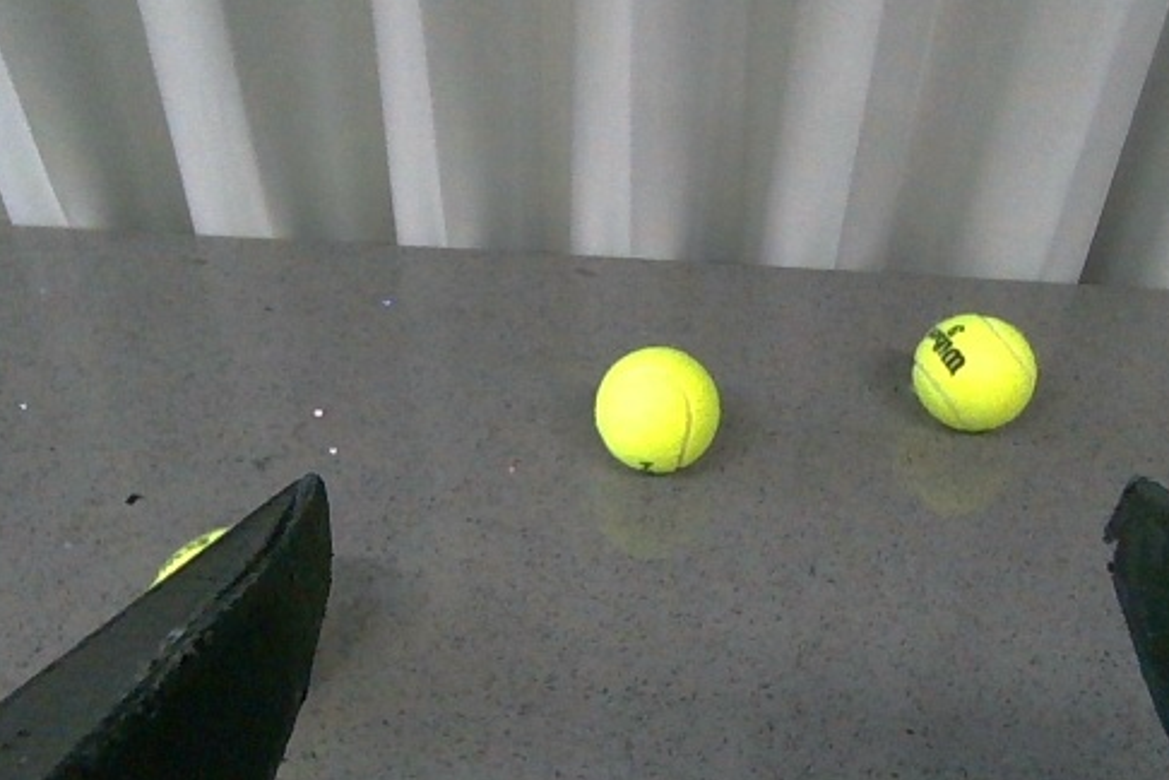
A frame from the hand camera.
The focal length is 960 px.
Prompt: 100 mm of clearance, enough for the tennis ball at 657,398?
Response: Yes.

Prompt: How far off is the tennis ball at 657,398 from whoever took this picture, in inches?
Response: Roughly 19.6 in.

